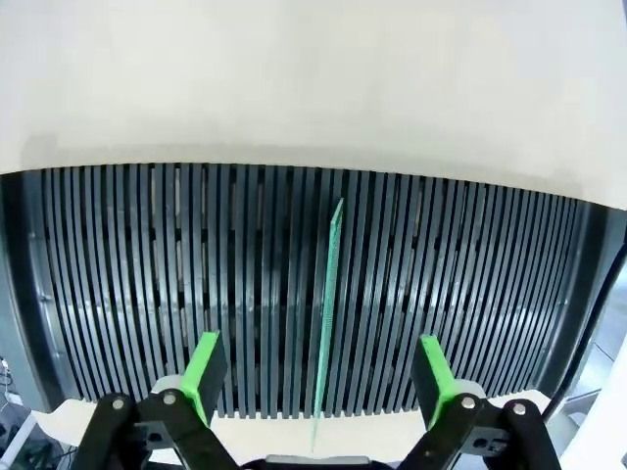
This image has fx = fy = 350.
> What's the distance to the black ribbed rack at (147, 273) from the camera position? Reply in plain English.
That's 0.197 m.
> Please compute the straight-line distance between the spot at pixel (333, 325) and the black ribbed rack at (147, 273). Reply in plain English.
Roughly 0.122 m in a straight line.
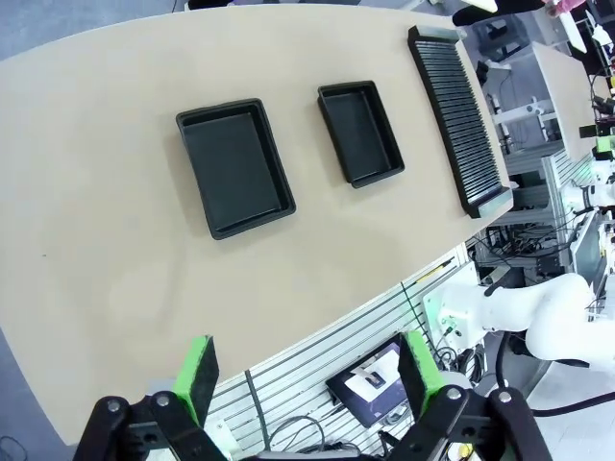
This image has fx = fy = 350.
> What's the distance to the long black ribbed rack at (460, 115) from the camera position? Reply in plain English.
That's 0.763 m.
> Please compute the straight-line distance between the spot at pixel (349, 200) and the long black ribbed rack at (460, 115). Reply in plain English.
Roughly 0.409 m in a straight line.
